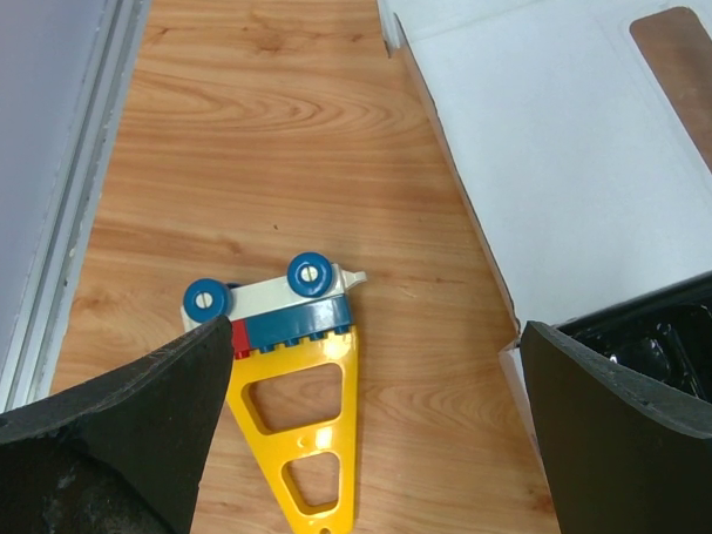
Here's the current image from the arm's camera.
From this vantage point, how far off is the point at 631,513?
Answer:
Around 3.3 inches.
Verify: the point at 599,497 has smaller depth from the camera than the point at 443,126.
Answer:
Yep.
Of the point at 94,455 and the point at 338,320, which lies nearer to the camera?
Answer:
The point at 94,455.
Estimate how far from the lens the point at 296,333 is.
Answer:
Around 12.1 inches.
